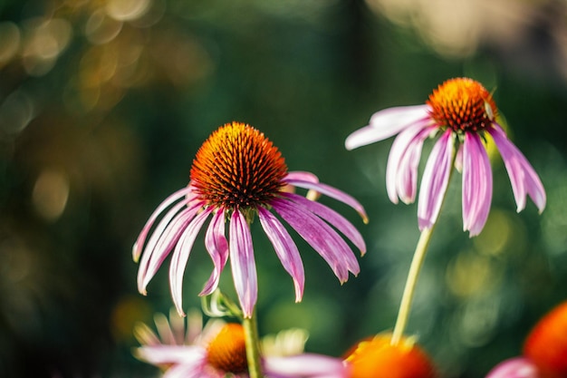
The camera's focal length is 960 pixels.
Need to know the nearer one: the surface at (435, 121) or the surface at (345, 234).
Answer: surface at (345, 234)
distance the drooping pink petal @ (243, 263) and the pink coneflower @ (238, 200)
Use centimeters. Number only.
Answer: 4.0
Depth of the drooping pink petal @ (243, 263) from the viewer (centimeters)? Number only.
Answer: 31.5
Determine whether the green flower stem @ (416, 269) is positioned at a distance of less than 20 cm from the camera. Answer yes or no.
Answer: No.
